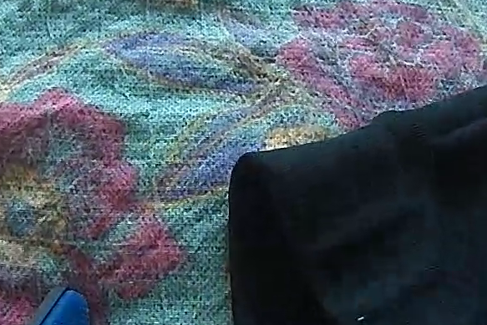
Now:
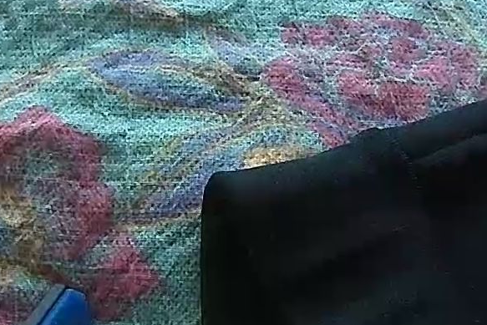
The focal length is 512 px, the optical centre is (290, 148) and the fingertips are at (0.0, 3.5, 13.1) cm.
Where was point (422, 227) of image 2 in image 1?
[439, 204]
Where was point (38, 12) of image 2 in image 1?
out of view
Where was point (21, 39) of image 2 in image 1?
[36, 21]
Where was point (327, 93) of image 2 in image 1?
[340, 75]
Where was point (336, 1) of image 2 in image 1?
out of view
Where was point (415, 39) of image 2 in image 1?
[421, 24]
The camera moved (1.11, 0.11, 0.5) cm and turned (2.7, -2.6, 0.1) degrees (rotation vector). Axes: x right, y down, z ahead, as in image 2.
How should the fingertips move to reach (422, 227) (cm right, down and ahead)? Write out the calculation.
Same point in image 1: (439, 204)
Lens distortion: small
Corrected for the turn = (439, 204) rotated by (-2.7, 2.6, -0.1) degrees = (466, 229)
Disparity in x = 466 - 422 = 44 px
Pixels from centre = 466 - 290 = 176 px
Depth = (focal length * move right - pixels from centre * move ahead) / disparity = (512 * 1.11 - 176 * 0.5) / 44 = (568.32 - 88) / 44 = 480.32 / 44 = 10.9 cm
Right of the camera = (x - centre x) * depth / focal length = (422 - 290) * 10.9 / 512 = 2.8 cm
Down from the camera = (y - centre y) * depth / focal length = (227 - 148) * 10.9 / 512 = 1.7 cm
Offset = (right, down, depth) - fingertips = (2.8, 1.7, 10.9) - (0.0, 3.5, 13.1) = (2.8, -1.8, -2.2) cm
Between the fingers? no
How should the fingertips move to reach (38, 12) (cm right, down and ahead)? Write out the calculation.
Same point in image 1: out of view, so can't triangulate
Estimated depth ~ 14.3 cm
Right of the camera ~ -8.0 cm
Down from the camera ~ -4.3 cm
Offset = (right, down, depth) - fingertips = (-8.0, -4.3, 14.3) - (0.0, 3.5, 13.1) = (-8.0, -7.8, 1.2) cm
Between the fingers? no
